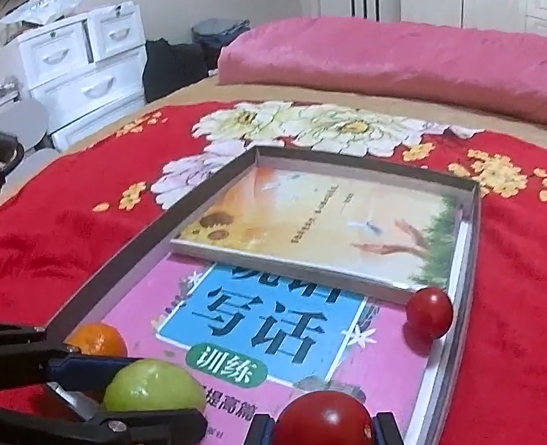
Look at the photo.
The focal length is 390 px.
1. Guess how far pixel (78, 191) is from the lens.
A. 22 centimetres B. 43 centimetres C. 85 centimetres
B. 43 centimetres
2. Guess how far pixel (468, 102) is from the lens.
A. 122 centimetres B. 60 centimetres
B. 60 centimetres
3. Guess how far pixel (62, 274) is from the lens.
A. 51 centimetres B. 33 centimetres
B. 33 centimetres
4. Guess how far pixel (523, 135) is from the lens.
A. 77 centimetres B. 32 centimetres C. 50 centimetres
C. 50 centimetres
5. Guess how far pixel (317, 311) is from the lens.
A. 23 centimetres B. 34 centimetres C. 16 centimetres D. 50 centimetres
A. 23 centimetres
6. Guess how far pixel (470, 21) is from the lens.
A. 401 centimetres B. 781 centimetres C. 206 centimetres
C. 206 centimetres
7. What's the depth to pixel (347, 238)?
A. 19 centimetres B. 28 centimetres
B. 28 centimetres
